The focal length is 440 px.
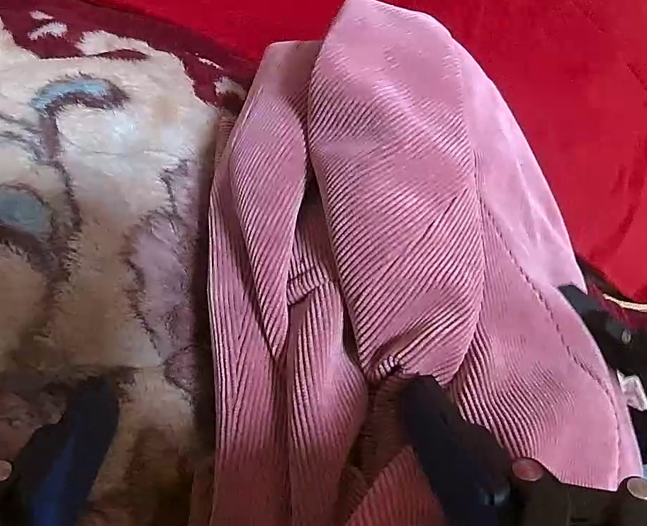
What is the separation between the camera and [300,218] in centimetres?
13.9

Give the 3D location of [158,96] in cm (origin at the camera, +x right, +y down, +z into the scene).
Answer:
(-7.4, -7.8, 18.0)

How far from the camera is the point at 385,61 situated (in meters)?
0.150

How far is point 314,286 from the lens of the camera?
0.125 m

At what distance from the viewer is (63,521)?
0.202 ft

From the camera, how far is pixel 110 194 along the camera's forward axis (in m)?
0.142

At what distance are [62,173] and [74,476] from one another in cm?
10.9

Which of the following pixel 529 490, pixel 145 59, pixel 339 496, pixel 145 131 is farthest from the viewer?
pixel 145 59

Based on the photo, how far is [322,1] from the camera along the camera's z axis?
0.936 feet

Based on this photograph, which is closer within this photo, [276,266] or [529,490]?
[529,490]

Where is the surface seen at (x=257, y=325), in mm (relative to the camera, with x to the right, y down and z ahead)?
(-19, 18, 125)

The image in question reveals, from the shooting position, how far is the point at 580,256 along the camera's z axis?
0.487 metres

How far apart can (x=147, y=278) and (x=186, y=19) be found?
20.9 centimetres

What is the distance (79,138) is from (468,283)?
0.148 m

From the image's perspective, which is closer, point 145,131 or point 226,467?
point 226,467

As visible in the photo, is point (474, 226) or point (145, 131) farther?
point (145, 131)

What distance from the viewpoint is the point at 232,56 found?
0.805 ft

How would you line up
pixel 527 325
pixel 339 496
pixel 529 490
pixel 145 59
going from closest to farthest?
pixel 529 490 < pixel 339 496 < pixel 527 325 < pixel 145 59

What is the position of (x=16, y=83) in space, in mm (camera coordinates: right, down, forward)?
(-132, -82, 146)

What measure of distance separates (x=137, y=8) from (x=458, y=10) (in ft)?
0.864

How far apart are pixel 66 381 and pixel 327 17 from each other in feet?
0.977

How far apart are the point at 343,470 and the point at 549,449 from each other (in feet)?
0.178

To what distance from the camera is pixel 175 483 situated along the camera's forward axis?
0.370ft
